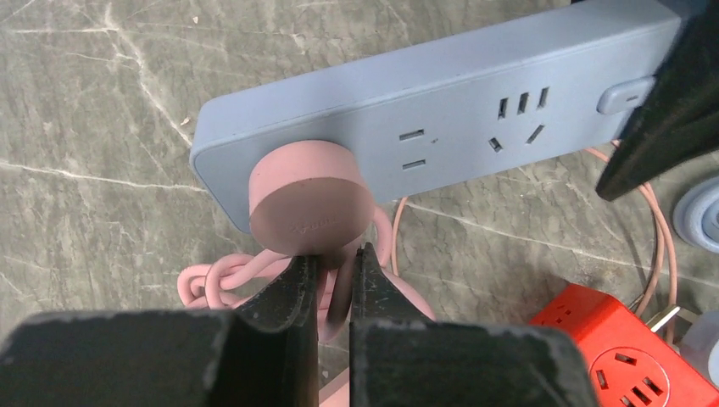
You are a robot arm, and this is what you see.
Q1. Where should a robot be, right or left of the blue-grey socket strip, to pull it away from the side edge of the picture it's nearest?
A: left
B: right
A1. A

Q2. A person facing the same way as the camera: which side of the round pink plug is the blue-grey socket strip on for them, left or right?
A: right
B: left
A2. A

